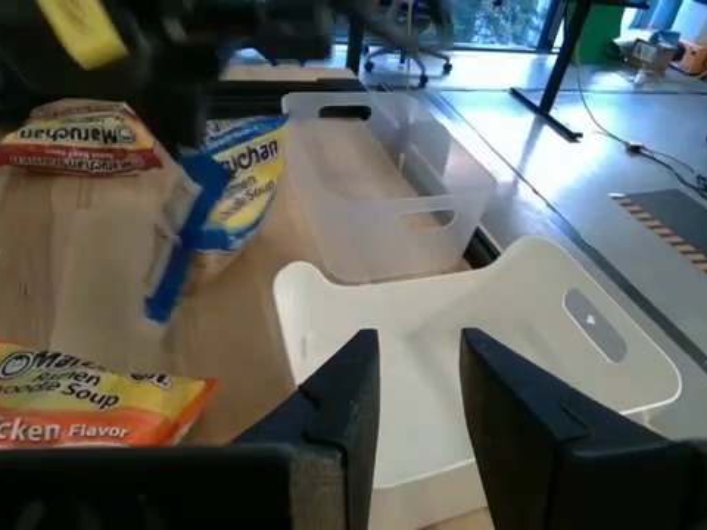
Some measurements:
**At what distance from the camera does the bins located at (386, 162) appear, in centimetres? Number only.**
54.2

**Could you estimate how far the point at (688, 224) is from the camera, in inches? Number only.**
86.1

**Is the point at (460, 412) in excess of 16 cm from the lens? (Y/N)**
Y

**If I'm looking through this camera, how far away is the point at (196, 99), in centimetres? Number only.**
25.4

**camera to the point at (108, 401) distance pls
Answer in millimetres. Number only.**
239

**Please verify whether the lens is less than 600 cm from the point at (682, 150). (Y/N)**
Y

